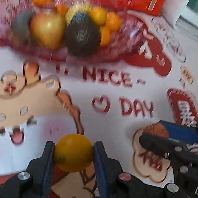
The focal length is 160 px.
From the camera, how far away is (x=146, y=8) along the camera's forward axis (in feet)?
1.609

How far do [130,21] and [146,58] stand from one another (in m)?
0.096

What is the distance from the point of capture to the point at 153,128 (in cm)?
17.0

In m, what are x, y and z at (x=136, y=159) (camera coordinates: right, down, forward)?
(0.056, 0.086, 0.215)

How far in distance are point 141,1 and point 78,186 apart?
551mm

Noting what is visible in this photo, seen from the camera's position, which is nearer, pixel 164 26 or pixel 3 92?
pixel 3 92

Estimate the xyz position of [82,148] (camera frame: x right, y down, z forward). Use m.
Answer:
(-0.011, 0.036, 0.114)

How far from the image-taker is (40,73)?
9.29 inches

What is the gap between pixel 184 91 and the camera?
1.113 ft

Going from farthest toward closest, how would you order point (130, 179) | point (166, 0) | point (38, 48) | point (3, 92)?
point (166, 0) → point (38, 48) → point (3, 92) → point (130, 179)

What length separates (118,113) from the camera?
24.4 cm

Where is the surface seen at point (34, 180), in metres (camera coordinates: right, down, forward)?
(-0.033, 0.043, 0.071)

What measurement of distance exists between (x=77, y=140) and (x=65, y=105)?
0.368ft

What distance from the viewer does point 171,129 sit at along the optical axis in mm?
174

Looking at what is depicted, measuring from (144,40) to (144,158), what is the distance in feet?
0.999

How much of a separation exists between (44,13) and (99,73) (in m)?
0.138

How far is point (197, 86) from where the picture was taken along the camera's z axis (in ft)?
1.252

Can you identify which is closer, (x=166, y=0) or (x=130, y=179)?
(x=130, y=179)

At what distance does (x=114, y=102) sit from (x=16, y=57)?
18.0 cm

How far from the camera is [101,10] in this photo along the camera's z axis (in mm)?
251

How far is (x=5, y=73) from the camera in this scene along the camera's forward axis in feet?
0.705

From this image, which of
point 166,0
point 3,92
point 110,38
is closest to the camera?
point 3,92

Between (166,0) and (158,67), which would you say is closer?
(158,67)
